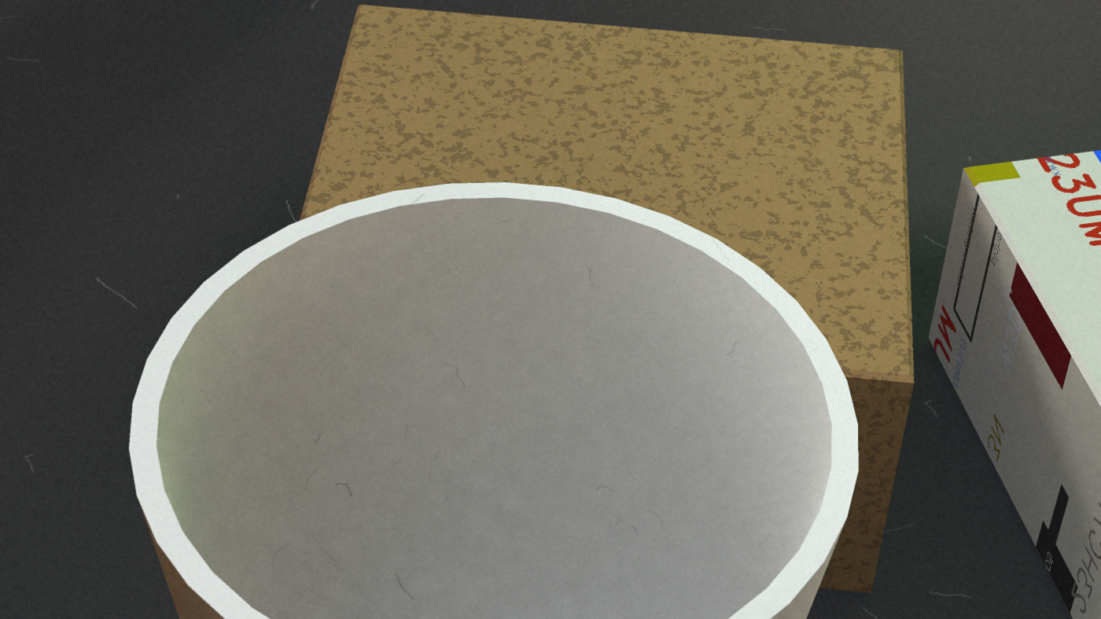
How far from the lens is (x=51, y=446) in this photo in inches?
14.86

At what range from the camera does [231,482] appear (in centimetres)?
28.1

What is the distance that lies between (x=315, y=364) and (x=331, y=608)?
0.041 m

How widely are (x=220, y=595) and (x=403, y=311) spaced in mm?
65

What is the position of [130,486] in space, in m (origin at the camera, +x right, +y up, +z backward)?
(-0.069, -0.029, -0.371)

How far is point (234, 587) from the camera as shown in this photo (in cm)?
28.5

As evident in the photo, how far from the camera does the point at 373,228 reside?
11.13 inches

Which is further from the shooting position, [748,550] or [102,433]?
[102,433]

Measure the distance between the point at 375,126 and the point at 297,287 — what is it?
0.292 ft

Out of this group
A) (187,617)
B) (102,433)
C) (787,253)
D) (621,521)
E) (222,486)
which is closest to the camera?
(187,617)

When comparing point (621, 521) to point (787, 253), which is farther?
point (787, 253)

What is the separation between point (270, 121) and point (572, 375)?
163mm

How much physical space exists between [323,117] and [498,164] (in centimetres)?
9.5

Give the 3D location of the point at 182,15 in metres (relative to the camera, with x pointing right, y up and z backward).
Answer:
(-0.077, 0.061, -0.468)

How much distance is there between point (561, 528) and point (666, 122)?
3.31 inches

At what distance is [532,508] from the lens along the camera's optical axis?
1.028 ft

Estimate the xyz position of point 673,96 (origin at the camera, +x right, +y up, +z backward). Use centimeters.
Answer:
(2.0, 3.5, -37.4)

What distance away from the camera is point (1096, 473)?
34.1 centimetres

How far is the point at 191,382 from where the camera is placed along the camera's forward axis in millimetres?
266

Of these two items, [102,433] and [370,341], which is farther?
[102,433]

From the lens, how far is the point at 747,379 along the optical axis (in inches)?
11.01

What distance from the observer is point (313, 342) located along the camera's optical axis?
28.7 centimetres

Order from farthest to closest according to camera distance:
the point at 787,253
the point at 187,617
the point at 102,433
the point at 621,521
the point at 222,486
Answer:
the point at 102,433
the point at 787,253
the point at 621,521
the point at 222,486
the point at 187,617
